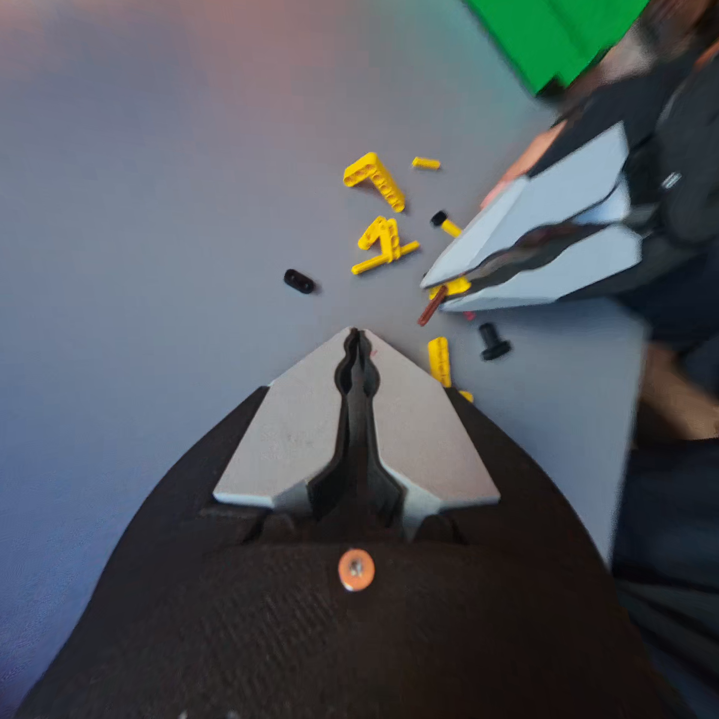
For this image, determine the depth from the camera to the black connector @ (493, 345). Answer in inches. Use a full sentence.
The distance from the camera to the black connector @ (493, 345) is 8.0 inches.
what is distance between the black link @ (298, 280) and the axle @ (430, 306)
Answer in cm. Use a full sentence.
The direct distance between the black link @ (298, 280) and the axle @ (430, 306) works out to 6.7 centimetres.
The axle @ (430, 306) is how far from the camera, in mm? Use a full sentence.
The axle @ (430, 306) lies at roughly 150 millimetres from the camera.
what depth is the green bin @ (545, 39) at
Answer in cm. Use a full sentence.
Relative to the camera, the green bin @ (545, 39) sits at a depth of 30.5 centimetres.
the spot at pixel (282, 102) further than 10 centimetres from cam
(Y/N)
Y.
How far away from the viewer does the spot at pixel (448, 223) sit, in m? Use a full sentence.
The depth of the spot at pixel (448, 223) is 0.217 metres.
